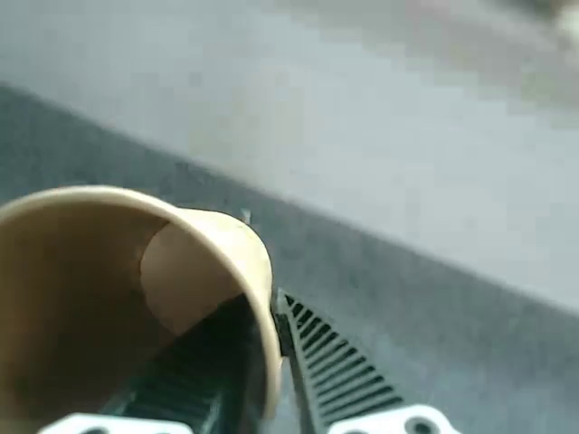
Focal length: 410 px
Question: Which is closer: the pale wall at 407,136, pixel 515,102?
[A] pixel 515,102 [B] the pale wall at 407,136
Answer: A

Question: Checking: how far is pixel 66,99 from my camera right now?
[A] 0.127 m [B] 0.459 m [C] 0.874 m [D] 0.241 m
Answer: B

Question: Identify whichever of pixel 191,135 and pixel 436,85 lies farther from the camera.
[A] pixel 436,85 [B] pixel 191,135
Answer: B

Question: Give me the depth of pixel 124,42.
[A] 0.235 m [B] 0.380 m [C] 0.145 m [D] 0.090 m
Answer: B

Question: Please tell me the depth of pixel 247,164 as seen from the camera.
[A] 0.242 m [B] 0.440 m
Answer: B

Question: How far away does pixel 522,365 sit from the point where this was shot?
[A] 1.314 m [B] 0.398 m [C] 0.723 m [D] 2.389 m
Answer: B

